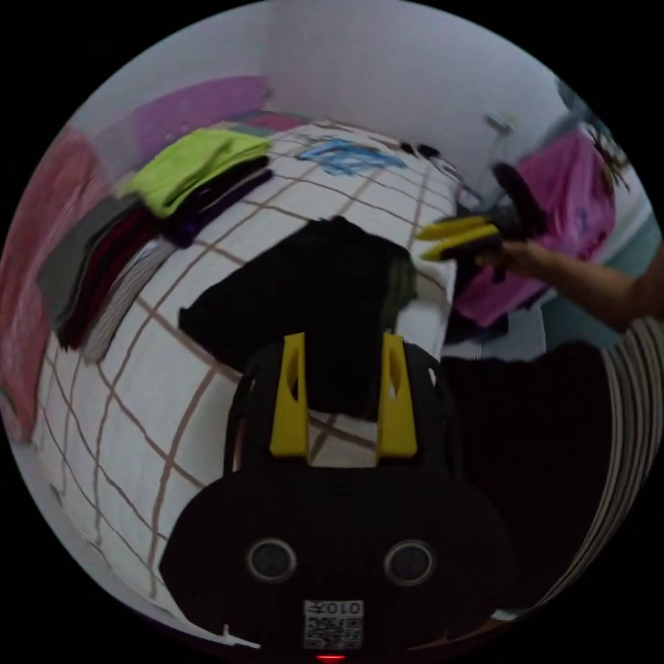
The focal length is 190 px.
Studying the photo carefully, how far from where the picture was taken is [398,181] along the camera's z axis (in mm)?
601

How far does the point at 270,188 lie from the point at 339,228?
12.79 inches

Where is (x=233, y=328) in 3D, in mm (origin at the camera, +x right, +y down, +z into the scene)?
(-158, -17, 274)

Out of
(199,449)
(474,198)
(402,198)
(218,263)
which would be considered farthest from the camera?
(474,198)

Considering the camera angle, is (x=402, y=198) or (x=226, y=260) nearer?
(x=226, y=260)

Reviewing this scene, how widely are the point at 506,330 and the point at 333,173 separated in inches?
60.30

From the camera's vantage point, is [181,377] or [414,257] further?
[414,257]

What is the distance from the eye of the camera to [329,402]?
26.9 centimetres

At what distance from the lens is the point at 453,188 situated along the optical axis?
0.714 metres

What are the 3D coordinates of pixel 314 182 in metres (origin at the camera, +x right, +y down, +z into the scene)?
(-0.071, -0.504, 0.505)

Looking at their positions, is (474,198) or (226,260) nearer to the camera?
(226,260)

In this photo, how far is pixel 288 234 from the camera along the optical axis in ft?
1.324

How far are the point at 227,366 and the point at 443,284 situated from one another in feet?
1.669

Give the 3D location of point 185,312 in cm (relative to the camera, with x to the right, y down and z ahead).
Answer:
(-25.5, -4.4, 26.7)

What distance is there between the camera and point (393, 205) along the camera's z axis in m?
0.514

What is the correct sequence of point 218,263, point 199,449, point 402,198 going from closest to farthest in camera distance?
point 199,449 → point 218,263 → point 402,198

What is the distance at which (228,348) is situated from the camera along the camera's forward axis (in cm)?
26.5

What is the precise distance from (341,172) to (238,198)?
382 mm

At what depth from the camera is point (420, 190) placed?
0.604 m

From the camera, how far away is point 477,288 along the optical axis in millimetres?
566

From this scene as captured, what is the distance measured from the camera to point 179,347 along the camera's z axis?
0.924 feet

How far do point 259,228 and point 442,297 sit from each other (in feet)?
1.546

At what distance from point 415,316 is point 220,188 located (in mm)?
556
